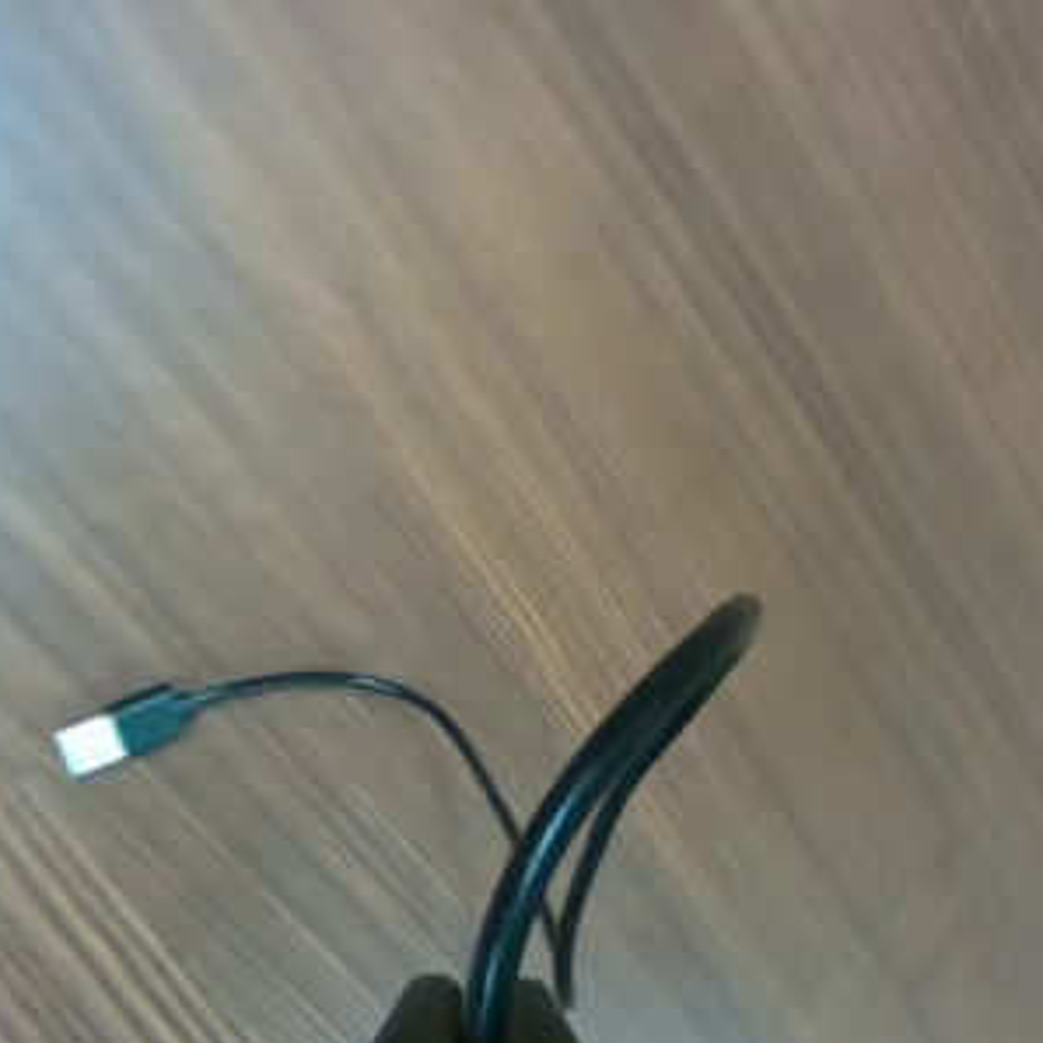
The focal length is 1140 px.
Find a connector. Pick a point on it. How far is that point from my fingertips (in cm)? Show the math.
Where the fingertips would meet: pixel (477, 1035), depth ≈ 9.5 cm
Connector: pixel (141, 722), depth ≈ 28.1 cm
Ahead = object depth − fingertip depth = 28.1 − 9.5 = 18.6 cm
Right of the fingertips ≈ -8.5 cm
Down from the fingertips ≈ -1.2 cm
Total distance = √(ahead² + right² + down²) = √(18.6² + (-8.5)² + (-1.2)²) = 20.5 cm
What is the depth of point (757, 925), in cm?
37.2
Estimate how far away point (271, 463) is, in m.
0.294
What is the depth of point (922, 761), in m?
0.402
